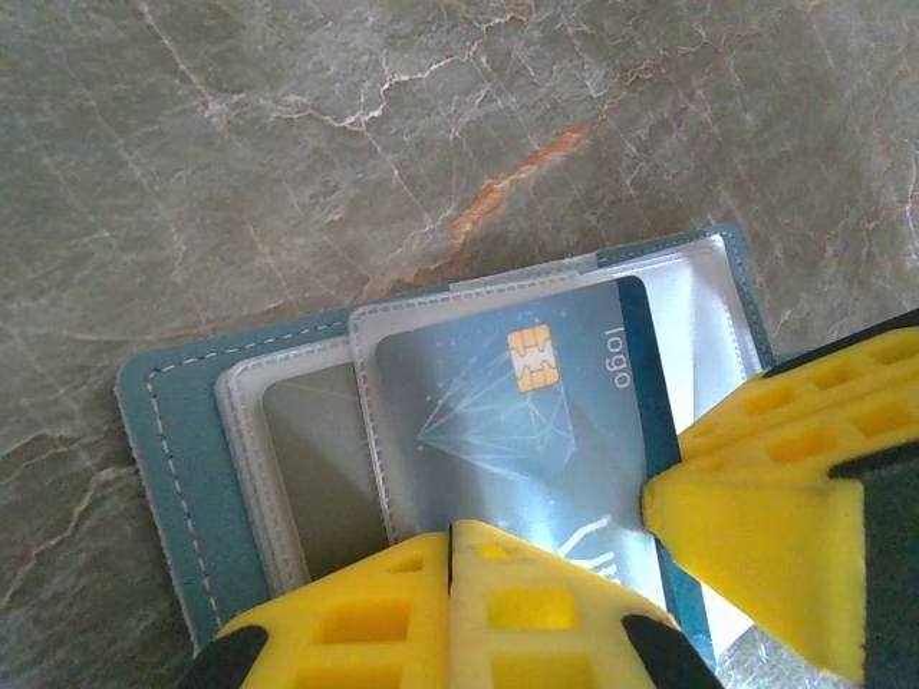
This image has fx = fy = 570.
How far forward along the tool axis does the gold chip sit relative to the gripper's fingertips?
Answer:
21 mm
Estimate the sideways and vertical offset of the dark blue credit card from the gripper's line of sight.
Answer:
right by 10 mm / up by 17 mm
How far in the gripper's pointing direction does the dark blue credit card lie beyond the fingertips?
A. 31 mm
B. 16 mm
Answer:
B
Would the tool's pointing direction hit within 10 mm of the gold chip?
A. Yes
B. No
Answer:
B
